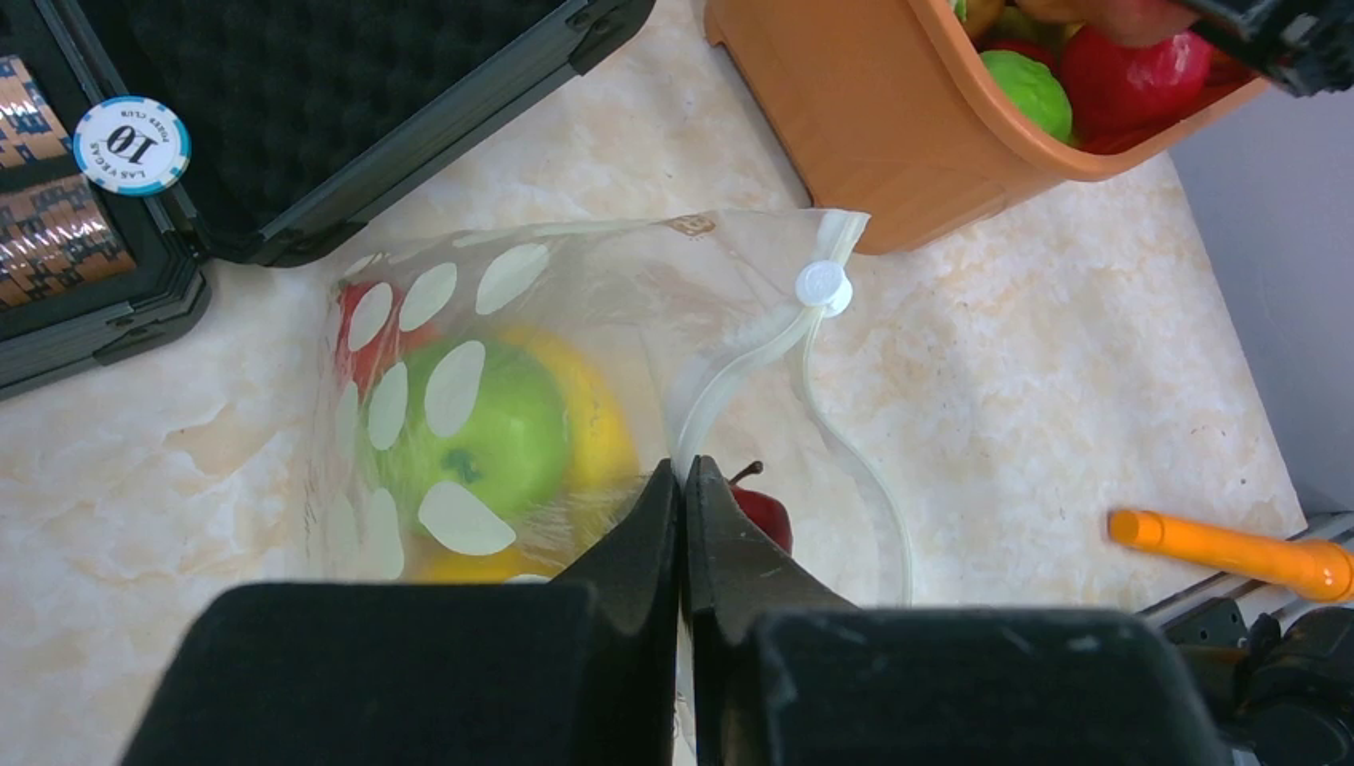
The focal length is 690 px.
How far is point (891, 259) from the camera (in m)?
0.484
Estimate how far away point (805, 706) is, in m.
0.031
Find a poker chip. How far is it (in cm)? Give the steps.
Location: (131, 144)
Opposite edges: (124, 196), (138, 98)
Size in the image = sqrt((138 - 124)^2 + (196 - 98)^2) = 99 px
True size: about 4.0 cm
Depth = focal length * true size / size in the image = 690 * 4.0 / 99 = 27.9 cm
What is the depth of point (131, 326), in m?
0.274
